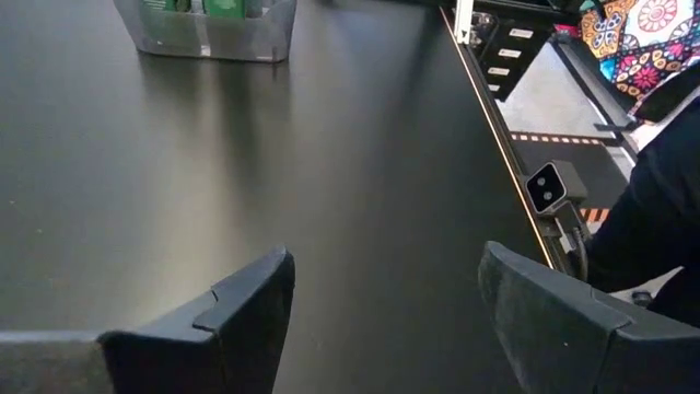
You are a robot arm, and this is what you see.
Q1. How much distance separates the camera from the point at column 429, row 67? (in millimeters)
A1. Along the camera's viewing axis, the point at column 429, row 67 is 518 millimeters out.

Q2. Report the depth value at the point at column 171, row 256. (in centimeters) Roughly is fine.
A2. In this image, the depth of the point at column 171, row 256 is roughly 29 centimeters.

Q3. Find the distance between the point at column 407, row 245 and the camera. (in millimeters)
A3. The distance from the camera to the point at column 407, row 245 is 336 millimeters.

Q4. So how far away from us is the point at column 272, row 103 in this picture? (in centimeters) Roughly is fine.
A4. From the lens, the point at column 272, row 103 is about 42 centimeters away.

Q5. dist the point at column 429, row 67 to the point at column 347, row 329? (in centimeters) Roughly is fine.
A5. The vector from the point at column 429, row 67 to the point at column 347, row 329 has a length of 40 centimeters.

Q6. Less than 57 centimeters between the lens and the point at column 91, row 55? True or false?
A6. True

